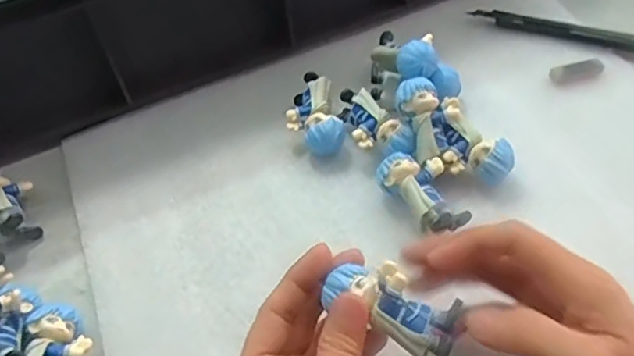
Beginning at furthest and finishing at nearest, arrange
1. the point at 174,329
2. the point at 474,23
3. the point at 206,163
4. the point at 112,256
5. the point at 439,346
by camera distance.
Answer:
1. the point at 474,23
2. the point at 206,163
3. the point at 112,256
4. the point at 174,329
5. the point at 439,346

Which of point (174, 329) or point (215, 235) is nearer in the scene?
point (174, 329)

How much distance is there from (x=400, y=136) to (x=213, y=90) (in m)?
0.165

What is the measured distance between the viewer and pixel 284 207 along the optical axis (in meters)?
0.391

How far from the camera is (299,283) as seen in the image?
0.288m

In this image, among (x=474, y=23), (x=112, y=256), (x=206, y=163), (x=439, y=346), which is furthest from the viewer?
(x=474, y=23)

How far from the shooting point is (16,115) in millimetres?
426

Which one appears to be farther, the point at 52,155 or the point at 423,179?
the point at 52,155

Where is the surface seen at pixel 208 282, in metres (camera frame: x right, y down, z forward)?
(-0.065, 0.062, 0.360)

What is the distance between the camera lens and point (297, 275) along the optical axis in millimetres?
288

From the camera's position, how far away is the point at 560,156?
40.1cm

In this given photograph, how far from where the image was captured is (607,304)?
25.2cm

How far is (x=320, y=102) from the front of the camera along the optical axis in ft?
1.360

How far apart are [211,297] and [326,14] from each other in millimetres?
249

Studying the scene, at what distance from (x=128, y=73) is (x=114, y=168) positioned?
0.078 meters

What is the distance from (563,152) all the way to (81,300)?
1.056ft

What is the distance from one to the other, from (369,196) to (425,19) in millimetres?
185

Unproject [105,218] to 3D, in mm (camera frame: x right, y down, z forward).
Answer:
(-139, 27, 398)

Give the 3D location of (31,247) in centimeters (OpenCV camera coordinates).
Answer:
(-18.6, 4.5, 39.3)

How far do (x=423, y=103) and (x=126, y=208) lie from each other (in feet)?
0.679

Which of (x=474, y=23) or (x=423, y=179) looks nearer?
(x=423, y=179)

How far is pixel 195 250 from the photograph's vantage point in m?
0.376

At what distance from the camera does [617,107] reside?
1.370 ft
